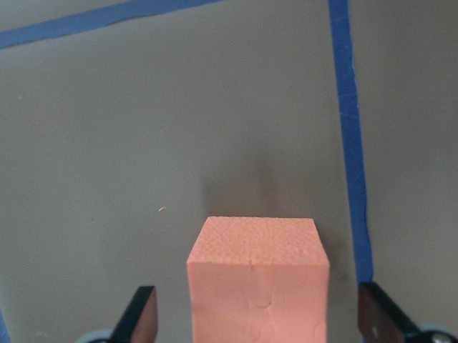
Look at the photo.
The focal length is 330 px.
fingertips to the block under 2 centimeters?

Nope.

